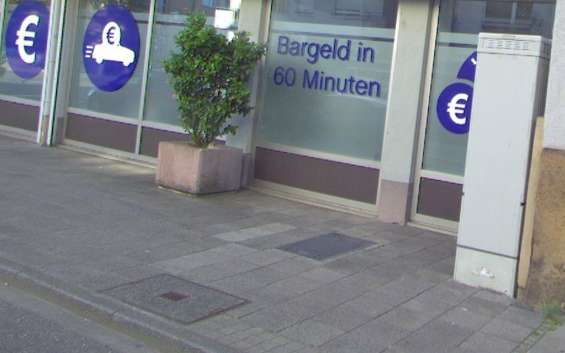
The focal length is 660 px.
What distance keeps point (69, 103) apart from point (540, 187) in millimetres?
7803

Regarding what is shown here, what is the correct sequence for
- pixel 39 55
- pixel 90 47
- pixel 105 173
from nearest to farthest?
1. pixel 105 173
2. pixel 90 47
3. pixel 39 55

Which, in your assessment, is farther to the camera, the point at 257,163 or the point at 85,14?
the point at 85,14

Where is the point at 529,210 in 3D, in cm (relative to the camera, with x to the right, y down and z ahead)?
(178, 25, 460)

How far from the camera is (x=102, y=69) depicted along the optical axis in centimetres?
1001

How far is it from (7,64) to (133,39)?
2.81 meters

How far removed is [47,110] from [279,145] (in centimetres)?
419

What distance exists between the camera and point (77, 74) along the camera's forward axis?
10.5 m

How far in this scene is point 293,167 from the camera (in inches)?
309

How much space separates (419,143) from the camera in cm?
677

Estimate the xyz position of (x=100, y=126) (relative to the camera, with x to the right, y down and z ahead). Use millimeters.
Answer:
(-2510, -710, 10059)

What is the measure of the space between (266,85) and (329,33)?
3.42 ft

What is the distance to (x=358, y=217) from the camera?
7.17 meters

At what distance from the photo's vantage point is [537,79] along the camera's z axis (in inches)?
178

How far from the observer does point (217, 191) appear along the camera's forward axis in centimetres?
769

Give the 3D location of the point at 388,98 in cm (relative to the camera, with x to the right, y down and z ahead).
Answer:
(112, -79, 690)

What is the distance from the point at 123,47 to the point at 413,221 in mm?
5031

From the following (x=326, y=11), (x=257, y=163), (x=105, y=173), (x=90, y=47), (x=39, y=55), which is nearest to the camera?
(x=257, y=163)

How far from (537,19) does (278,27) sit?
330cm

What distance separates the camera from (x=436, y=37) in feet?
21.8

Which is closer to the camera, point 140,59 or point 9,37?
point 140,59

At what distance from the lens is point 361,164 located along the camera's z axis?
725 cm
